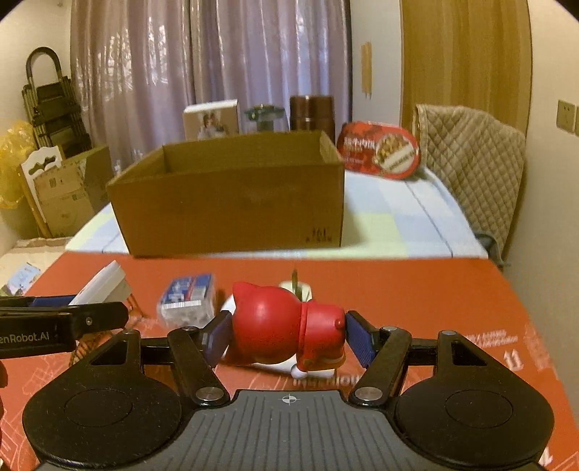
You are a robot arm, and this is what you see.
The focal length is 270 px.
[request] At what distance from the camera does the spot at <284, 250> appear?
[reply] The depth is 38.7 centimeters.
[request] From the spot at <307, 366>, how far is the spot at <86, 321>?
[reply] roughly 12.9 centimeters
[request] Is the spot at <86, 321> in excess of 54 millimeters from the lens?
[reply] Yes.
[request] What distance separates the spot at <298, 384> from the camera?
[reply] Close to 22.0 centimeters.
